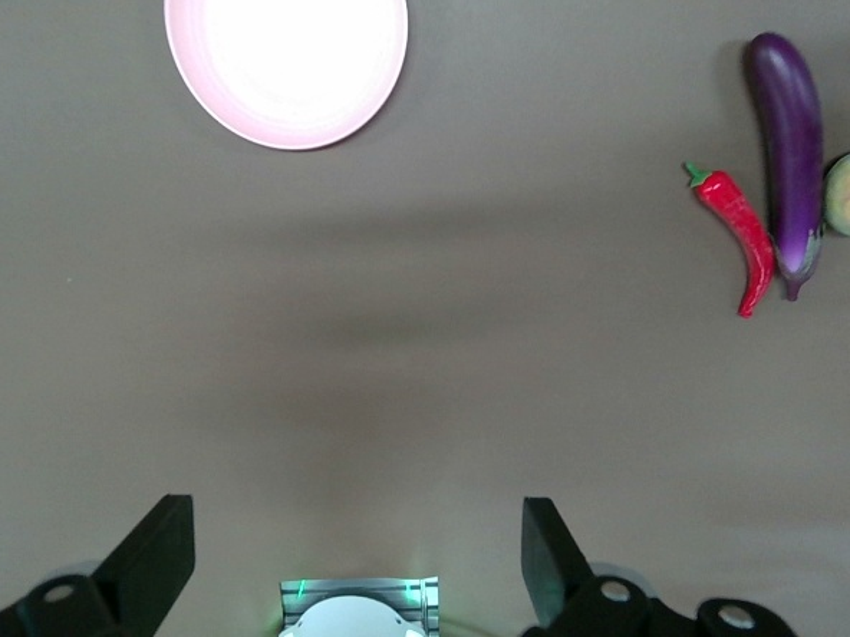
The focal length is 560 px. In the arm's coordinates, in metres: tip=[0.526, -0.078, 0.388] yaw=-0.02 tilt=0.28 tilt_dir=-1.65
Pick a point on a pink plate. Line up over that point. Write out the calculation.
Pink plate: at (286, 38)
Where the gripper would land: (390, 216)
Gap right in the picture ≈ -0.085 m
Gap up in the picture ≈ 0.155 m
Picture right, in the arm's axes = (cos(yaw), sin(yaw)) = (cos(-0.02), sin(-0.02)) = (1.000, -0.020)
Picture up, in the arm's axes = (-sin(yaw), cos(yaw)) = (0.020, 1.000)
Move = gap right * picture right + gap up * picture up = -0.085 * (1.000, -0.020) + 0.155 * (0.020, 1.000) = (-0.082, 0.157) m
New position = tip + move = (0.526, -0.078) + (-0.082, 0.157) = (0.444, 0.079) m
Length of the move = sqrt((-0.082)^2 + 0.157^2) = 0.177 m
Lined up already (within 0.02 m)? 0.177 >= 0.02, so no
